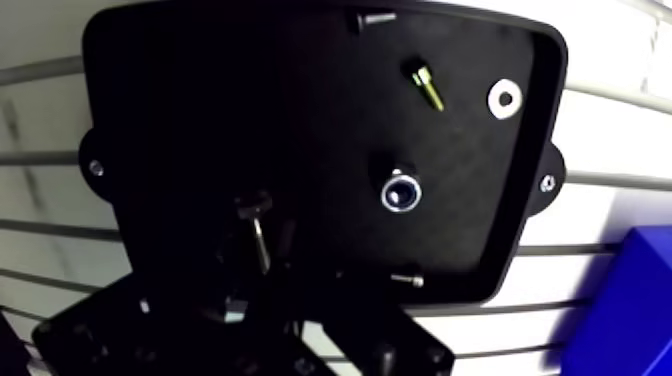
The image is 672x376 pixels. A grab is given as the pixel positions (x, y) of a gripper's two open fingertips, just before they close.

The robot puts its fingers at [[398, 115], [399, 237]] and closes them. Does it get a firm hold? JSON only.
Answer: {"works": true}

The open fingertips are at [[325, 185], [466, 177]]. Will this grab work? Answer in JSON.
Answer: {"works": true}

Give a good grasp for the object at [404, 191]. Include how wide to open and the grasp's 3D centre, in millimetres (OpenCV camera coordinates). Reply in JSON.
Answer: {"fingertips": [[355, 195], [442, 166]], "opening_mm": 41, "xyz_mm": [30, -8, 170]}

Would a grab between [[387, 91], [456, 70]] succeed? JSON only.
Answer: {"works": true}

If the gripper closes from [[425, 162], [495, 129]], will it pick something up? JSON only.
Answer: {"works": false, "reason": "misses"}

